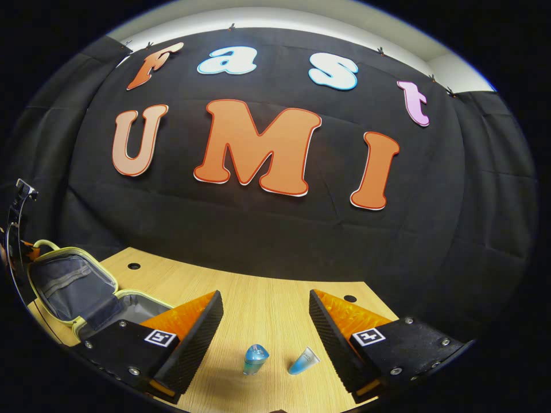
Point x=264, y=175 lies at a distance from the table at x=182, y=275 of about 49 cm.
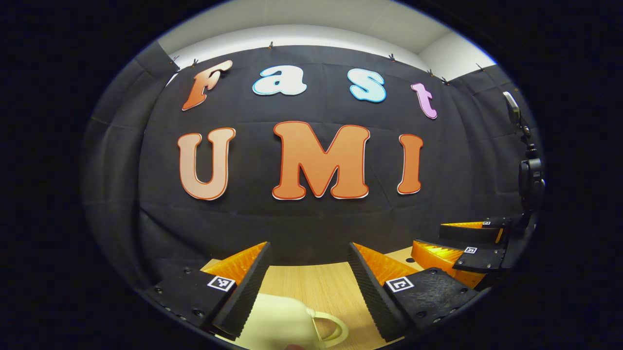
Point x=378, y=118 lies at a distance from the wooden table at x=316, y=287 of about 75 cm.
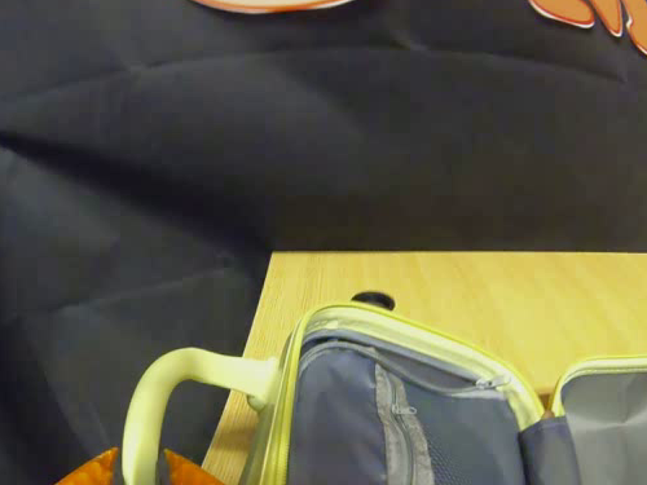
Point x=124, y=25 lies at a distance from point x=183, y=115 of about 16 cm.
